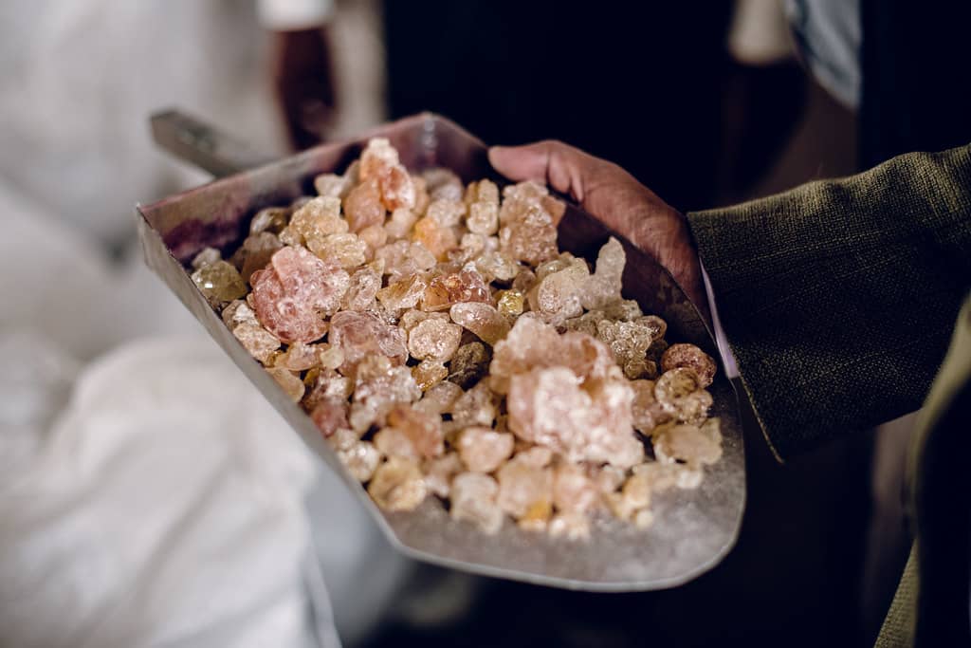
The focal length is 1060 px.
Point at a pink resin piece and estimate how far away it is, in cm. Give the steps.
Pixel: (574, 416)
Edge pixels: (509, 390), (643, 447)
Size in pixels = √((643 − 509)² + (447 − 390)²) = 146 px
Real size ≈ 6.5 cm
Depth = focal length × real size / size in pixels = 1060 × 6.5 / 146 = 47.2 cm
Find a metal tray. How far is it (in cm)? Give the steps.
Pixel: (429, 527)
Edge pixels: (156, 128), (715, 561)
Size in pixels = √((715 − 156)² + (561 − 128)²) = 707 px
Real size ≈ 32.5 cm
Depth = focal length × real size / size in pixels = 1060 × 32.5 / 707 = 48.7 cm
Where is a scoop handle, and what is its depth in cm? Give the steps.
Pixel: (203, 144)
Edge pixels: (151, 121), (271, 161)
Size in pixels = √((271 − 151)² + (161 − 121)²) = 126 px
Real size ≈ 8.1 cm
Depth = focal length × real size / size in pixels = 1060 × 8.1 / 126 = 68.1 cm
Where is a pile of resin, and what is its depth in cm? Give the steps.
Pixel: (464, 349)
Edge pixels: (204, 251), (701, 470)
Size in pixels = √((701 − 204)² + (470 − 251)²) = 543 px
Real size ≈ 26.2 cm
Depth = focal length × real size / size in pixels = 1060 × 26.2 / 543 = 51.1 cm
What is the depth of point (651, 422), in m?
0.503
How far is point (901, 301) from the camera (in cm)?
53.1
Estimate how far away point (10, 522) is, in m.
0.765
